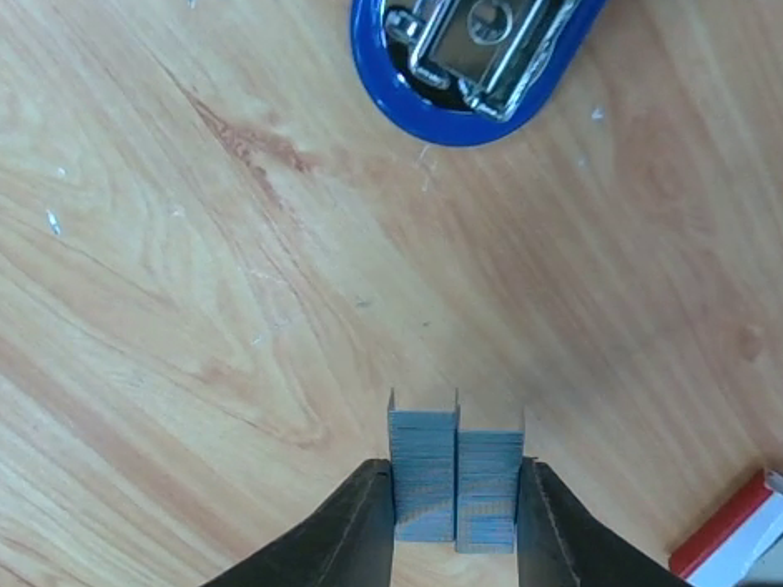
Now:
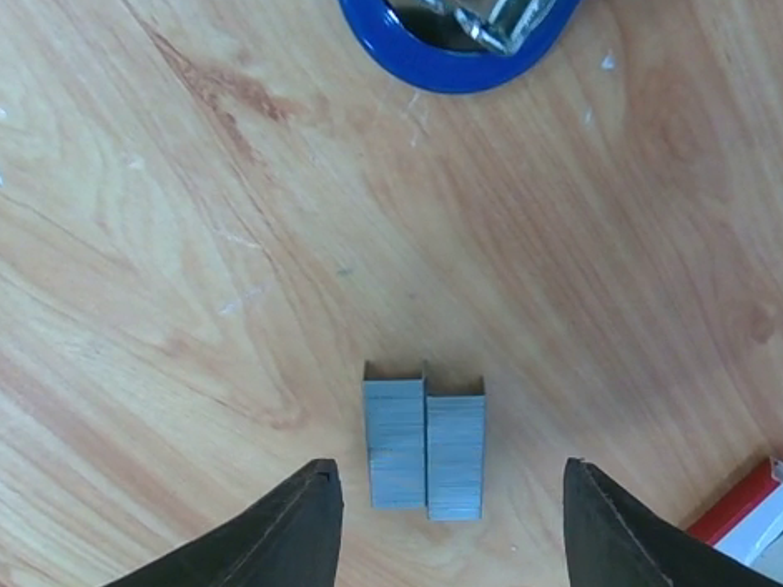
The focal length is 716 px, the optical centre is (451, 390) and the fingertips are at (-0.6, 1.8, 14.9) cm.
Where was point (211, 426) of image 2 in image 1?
[244, 446]
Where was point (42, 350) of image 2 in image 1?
[91, 379]
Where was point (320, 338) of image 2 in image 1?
[341, 364]
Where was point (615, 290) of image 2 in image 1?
[612, 315]
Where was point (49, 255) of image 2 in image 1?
[99, 294]
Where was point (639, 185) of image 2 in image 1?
[630, 221]
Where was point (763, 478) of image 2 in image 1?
[757, 487]
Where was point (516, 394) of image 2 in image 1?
[524, 412]
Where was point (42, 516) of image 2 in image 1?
[88, 532]
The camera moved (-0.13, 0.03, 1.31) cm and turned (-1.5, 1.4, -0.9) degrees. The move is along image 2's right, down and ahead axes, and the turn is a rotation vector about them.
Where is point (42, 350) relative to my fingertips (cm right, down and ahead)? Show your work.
Same point in image 1: (91, 379)
Lens distortion: small
Corrected for the turn = (91, 379) rotated by (1.5, -1.4, 0.9) degrees = (69, 354)
Parallax in x = 69 - 42 = 27 px
Pixels from centre = 69 - 451 = -382 px
Depth = (focal length × move right - pixels from centre × move ahead) / parallax = (716 × (-0.13) - (-382) × 1.31) / 27 = (-93.08 - (-500.42)) / 27 = 407.34 / 27 = 15.1 cm
Right of the camera = (x - centre x) × depth / focal length = (42 - 451) × 15.1 / 716 = -8.6 cm
Down from the camera = (y - centre y) × depth / focal length = (350 - 390) × 15.1 / 716 = -0.8 cm
From the fingertips = (right, down, depth) - fingertips = (-8.6, -0.8, 15.1) - (-0.6, 1.8, 14.9) = (-8.0, -2.6, 0.2) cm
Is that point where the fingertips would close? no
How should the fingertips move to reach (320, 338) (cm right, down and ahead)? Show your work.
Same point in image 1: (341, 364)
Lens distortion: small
Corrected for the turn = (341, 364) rotated by (1.5, -1.4, 0.9) degrees = (323, 343)
Parallax in y = 343 - 338 = 5 px, too small to triangulate
Depth ≈ 14.6 cm
Right of the camera = (x - centre x) × depth / focal length = (320 - 451) × 14.6 / 716 = -2.7 cm
Down from the camera = (y - centre y) × depth / focal length = (338 - 390) × 14.6 / 716 = -1.1 cm
From the fingertips = (right, down, depth) - fingertips = (-2.7, -1.1, 14.6) - (-0.6, 1.8, 14.9) = (-2.1, -2.9, -0.3) cm
Is that point where the fingertips would close? no
